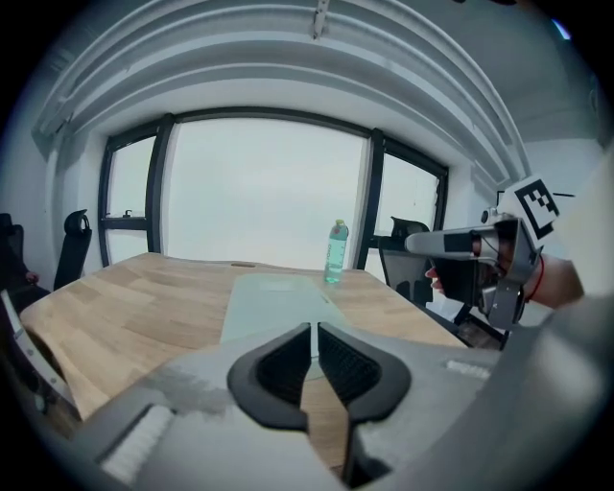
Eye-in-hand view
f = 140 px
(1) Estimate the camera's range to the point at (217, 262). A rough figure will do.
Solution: 671 mm.
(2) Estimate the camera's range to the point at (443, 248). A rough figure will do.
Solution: 117 mm.
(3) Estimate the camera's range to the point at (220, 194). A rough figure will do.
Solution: 899 mm.
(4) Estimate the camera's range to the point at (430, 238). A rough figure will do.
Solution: 129 mm.
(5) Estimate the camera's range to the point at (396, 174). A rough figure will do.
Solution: 1019 mm.
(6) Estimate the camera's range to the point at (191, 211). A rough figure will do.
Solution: 891 mm.
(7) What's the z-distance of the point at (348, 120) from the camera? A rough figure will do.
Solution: 836 mm.
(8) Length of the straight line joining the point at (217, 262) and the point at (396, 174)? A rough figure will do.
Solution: 1424 mm.
